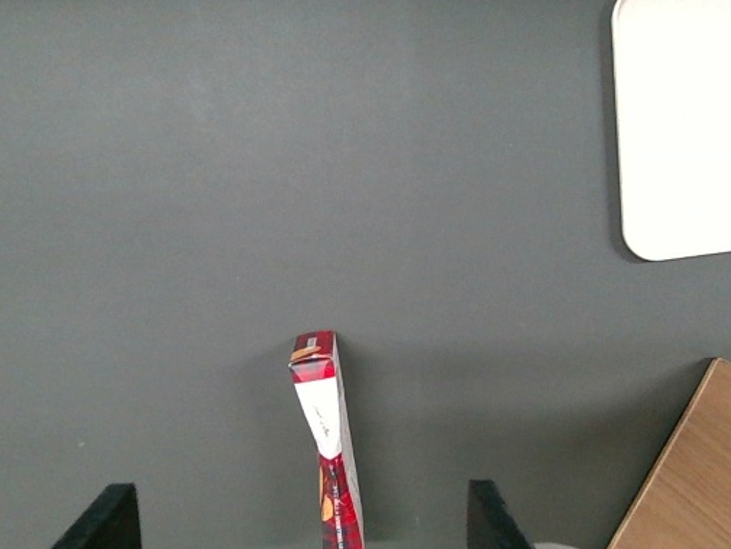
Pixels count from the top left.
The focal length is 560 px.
[request] Does the red cookie box lie beyond 30 inches of the camera? (Y/N)
[reply] N.
